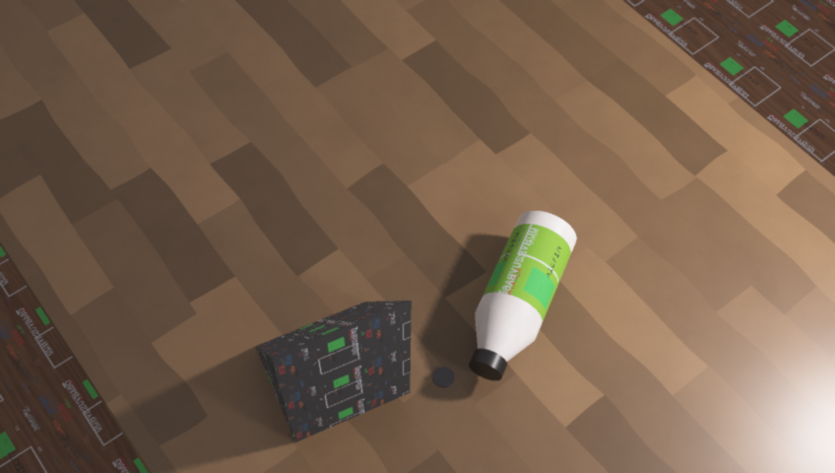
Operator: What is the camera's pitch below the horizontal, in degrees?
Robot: 59°
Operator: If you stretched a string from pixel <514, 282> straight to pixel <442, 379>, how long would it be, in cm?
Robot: 10.4 centimetres
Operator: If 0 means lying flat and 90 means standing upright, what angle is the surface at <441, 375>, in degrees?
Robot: 0°
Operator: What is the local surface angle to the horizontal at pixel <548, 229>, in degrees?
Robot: 8°
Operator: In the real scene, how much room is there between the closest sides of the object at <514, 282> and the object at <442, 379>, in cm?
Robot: 2.2 centimetres
